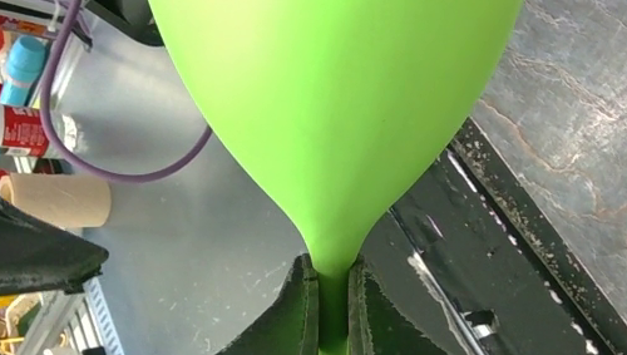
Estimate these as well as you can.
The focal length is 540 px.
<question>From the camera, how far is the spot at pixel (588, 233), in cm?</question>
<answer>29.6 cm</answer>
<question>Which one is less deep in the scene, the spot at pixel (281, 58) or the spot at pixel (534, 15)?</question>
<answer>the spot at pixel (281, 58)</answer>
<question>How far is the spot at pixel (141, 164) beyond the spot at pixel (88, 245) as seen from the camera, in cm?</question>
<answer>48.3 cm</answer>
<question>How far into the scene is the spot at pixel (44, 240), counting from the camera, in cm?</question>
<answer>14.0 cm</answer>
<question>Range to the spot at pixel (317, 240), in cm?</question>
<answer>12.1 cm</answer>
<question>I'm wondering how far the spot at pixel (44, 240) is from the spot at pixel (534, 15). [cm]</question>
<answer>29.6 cm</answer>
